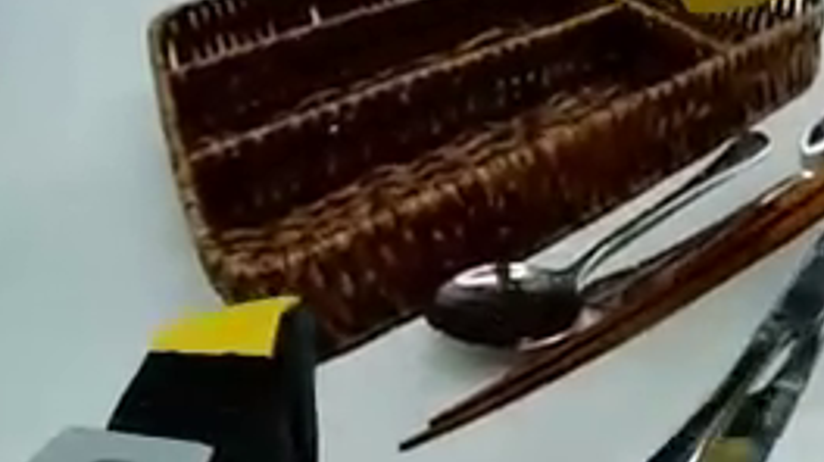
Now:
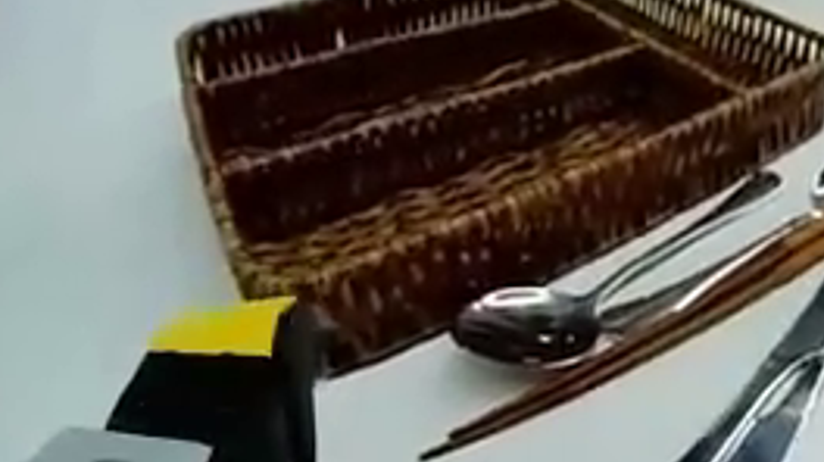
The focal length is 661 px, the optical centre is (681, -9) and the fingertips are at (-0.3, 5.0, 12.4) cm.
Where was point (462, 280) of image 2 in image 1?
[437, 259]
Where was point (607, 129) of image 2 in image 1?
[587, 94]
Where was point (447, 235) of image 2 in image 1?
[417, 212]
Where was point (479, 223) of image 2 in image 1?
[451, 198]
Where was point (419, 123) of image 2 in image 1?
[391, 95]
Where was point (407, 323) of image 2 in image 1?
[382, 306]
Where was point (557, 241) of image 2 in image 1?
[535, 214]
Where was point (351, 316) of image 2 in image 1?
[322, 300]
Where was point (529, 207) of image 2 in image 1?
[502, 179]
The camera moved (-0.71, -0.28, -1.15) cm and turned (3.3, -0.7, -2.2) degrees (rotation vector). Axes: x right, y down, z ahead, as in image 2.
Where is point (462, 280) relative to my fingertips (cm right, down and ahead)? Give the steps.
Match in image 1: (437, 259)
Lens distortion: too large to triangulate
Estimated depth ≈ 21.2 cm
Right of the camera ≈ -7.9 cm
Down from the camera ≈ 10.4 cm
Offset = (right, down, depth) − fingertips = (-7.9, 10.4, 21.2) − (-0.3, 5.0, 12.4) = (-7.6, 5.4, 8.8) cm
Would closing now pinch that exact spot? no
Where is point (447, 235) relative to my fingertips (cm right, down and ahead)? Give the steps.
Match in image 1: (417, 212)
Lens distortion: too large to triangulate
Estimated depth ≈ 20.1 cm
Right of the camera ≈ -7.8 cm
Down from the camera ≈ 8.2 cm
Offset = (right, down, depth) − fingertips = (-7.8, 8.2, 20.1) − (-0.3, 5.0, 12.4) = (-7.5, 3.2, 7.7) cm
Would closing now pinch that exact spot? no
